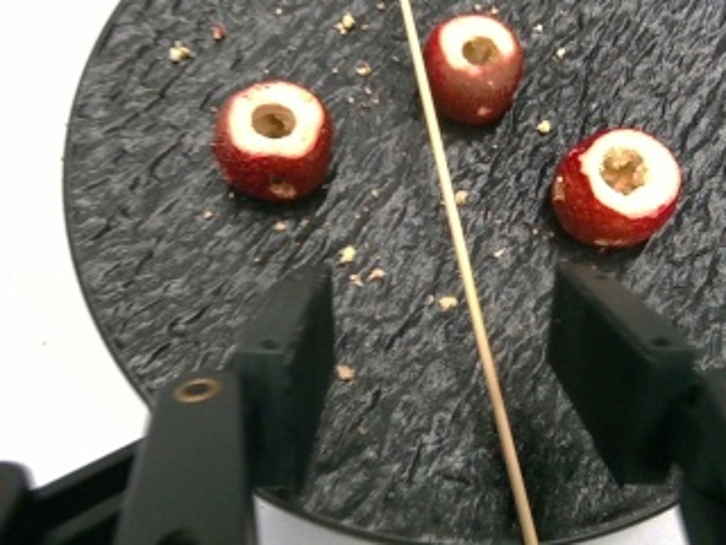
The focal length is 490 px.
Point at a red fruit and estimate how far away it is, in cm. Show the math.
Position in the image: (273, 126)
Edges: (273, 82), (273, 200)
Apparent span = 200 - 82 = 118 px
Actual span ≈ 3.0 cm
Distance from the camera = focal length * actual span / apparent span = 490 * 3.0 / 118 = 12.5 cm
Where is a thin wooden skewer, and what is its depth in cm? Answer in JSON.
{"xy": [436, 135], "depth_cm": 13.9}
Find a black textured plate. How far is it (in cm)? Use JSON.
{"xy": [690, 71], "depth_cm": 14.9}
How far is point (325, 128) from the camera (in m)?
0.125
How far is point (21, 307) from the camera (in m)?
0.137
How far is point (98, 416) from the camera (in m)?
0.130
